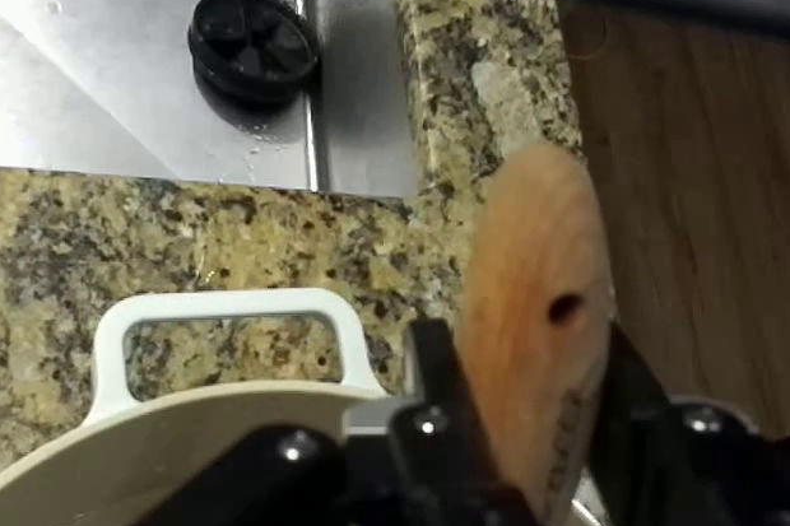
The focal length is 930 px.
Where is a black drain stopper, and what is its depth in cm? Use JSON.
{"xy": [251, 40], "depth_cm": 60.4}
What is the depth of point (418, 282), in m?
0.419
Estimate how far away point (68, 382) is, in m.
0.354
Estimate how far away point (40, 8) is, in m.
0.597
